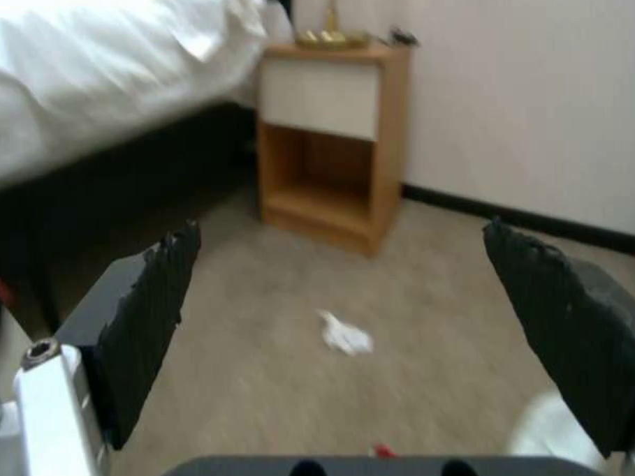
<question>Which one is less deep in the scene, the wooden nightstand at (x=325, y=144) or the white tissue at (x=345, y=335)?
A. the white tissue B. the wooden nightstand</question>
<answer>A</answer>
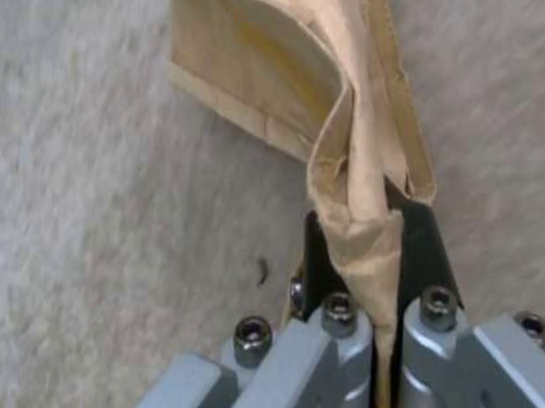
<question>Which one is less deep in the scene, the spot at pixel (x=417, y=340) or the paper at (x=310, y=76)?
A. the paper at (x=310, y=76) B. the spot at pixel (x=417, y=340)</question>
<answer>B</answer>
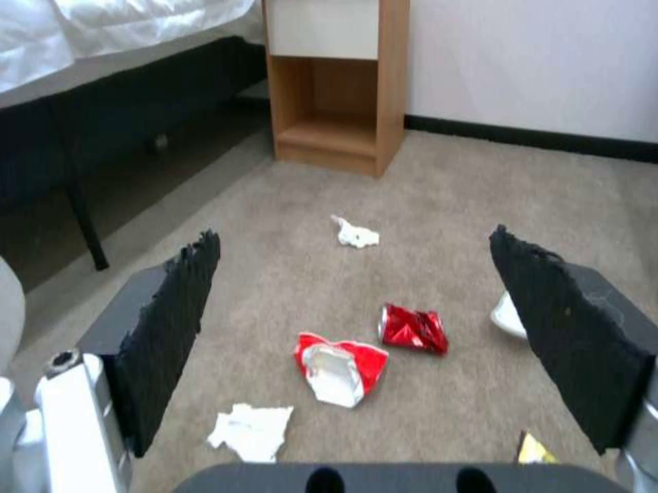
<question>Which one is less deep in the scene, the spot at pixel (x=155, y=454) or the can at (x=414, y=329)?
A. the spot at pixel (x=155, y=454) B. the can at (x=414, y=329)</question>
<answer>A</answer>
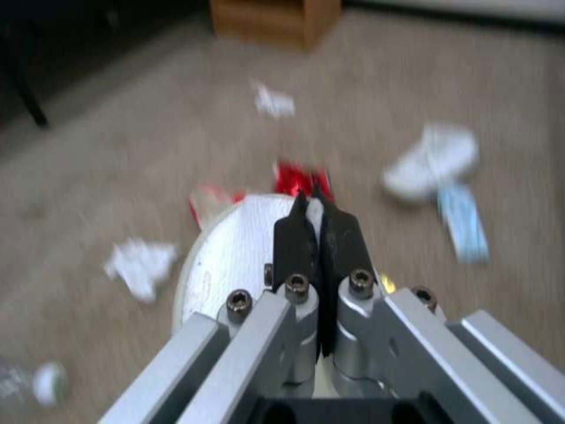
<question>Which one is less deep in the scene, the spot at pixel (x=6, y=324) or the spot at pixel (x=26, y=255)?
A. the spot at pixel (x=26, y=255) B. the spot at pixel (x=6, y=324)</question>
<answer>B</answer>
